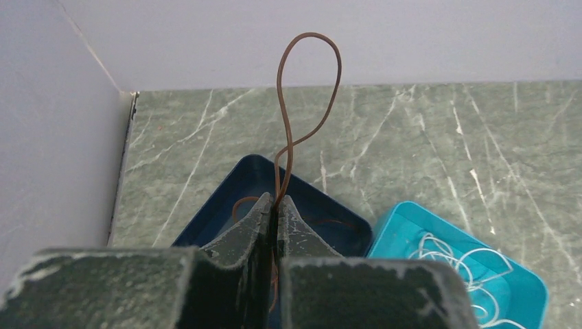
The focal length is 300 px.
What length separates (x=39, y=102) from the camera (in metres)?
0.301

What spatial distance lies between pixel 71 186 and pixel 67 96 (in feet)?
0.345

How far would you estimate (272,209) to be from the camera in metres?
0.122

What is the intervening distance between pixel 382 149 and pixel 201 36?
0.975 ft

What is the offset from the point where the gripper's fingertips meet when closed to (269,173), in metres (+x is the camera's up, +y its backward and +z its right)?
(0.009, -0.246, -0.022)

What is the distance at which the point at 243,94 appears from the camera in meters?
0.470

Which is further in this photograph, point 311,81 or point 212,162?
point 311,81

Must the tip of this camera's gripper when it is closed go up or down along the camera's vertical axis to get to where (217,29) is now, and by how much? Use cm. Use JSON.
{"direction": "up", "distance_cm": 19.4}

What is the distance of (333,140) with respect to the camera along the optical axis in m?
0.442

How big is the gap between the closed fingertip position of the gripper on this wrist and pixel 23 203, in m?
0.275

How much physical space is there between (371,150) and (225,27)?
263 mm

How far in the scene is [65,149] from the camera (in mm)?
335

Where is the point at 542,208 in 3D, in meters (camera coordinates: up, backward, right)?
(-0.058, -0.410, 0.354)

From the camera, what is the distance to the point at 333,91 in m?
0.472

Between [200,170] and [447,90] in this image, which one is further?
[447,90]

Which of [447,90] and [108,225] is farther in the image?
[447,90]

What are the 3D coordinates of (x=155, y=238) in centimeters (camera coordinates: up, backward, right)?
(-9.2, -37.9, -17.3)

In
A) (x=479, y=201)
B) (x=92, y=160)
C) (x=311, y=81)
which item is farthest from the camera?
(x=311, y=81)

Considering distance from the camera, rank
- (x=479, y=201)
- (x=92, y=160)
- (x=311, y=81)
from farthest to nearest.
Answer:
1. (x=311, y=81)
2. (x=479, y=201)
3. (x=92, y=160)

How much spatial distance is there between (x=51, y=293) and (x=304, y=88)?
1.547 ft

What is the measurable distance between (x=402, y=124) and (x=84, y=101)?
0.445 metres

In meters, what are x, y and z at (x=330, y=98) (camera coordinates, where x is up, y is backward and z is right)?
(0.108, -0.472, 0.064)

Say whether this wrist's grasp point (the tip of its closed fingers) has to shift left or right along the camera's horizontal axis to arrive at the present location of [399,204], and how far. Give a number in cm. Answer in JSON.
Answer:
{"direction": "right", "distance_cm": 13.4}

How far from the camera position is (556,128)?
0.464 metres

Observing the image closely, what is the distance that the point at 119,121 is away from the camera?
1.469 feet

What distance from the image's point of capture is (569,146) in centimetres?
45.2

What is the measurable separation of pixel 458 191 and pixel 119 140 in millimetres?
500
